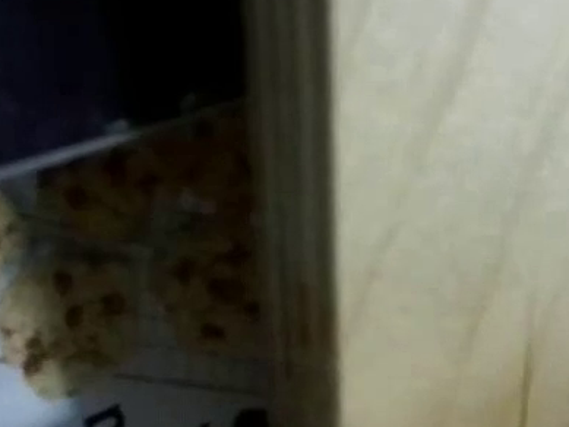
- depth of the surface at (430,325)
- 12.3 cm
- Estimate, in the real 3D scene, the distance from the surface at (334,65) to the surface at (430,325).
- 3.7 cm
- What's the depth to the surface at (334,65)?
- 10.0 cm
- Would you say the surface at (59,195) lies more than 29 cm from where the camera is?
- no
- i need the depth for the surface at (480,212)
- 12.4 cm
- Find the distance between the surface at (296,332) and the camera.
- 11.4 cm
